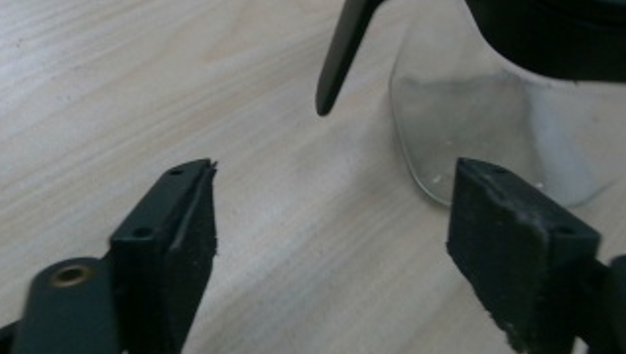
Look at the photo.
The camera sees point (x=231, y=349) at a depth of 12.2cm.
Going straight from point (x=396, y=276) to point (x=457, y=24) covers 13.6cm.
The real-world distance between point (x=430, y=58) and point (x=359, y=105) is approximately 4.7cm.
